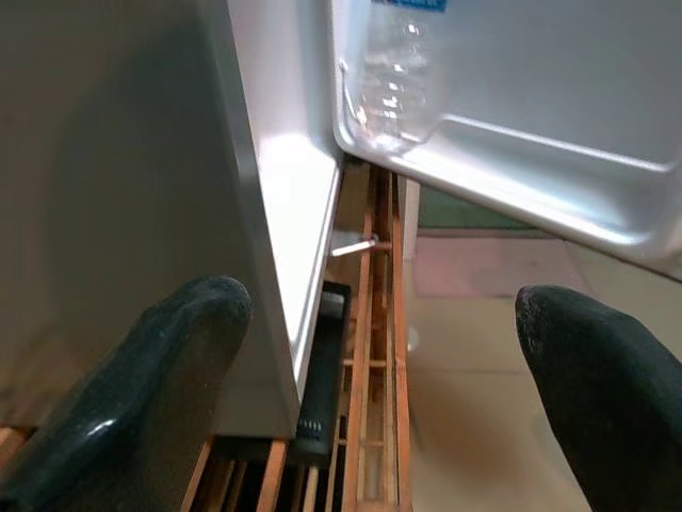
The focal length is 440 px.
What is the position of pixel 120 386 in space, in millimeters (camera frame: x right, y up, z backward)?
(-31, -17, -60)

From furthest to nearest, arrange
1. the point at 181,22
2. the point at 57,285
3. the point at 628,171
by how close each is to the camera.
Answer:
the point at 628,171 → the point at 57,285 → the point at 181,22

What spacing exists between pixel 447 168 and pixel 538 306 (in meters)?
0.338

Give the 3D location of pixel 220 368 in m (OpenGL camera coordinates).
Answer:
(-0.024, -0.022, -0.087)

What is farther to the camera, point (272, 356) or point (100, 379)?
point (272, 356)

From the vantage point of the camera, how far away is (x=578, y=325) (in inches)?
3.08

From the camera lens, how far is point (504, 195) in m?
0.365

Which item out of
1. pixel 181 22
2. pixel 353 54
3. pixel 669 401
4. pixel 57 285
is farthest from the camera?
pixel 353 54

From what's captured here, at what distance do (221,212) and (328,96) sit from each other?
34.7 centimetres

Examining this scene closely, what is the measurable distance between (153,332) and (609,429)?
2.95 inches

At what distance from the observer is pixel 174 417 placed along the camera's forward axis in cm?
6.7

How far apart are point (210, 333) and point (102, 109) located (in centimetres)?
10.2

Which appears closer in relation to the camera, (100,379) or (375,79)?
(100,379)

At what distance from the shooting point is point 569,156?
33.4cm

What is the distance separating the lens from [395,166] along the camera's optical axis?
43.9cm

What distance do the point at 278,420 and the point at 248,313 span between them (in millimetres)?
166

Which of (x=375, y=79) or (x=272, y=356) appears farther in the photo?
(x=375, y=79)

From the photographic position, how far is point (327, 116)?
1.593ft

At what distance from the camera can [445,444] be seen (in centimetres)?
92.7

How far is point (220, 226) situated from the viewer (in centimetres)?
16.6

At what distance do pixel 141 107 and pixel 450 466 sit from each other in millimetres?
939

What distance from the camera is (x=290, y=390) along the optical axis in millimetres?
234

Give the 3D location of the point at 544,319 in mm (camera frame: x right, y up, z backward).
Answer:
(42, -12, -90)
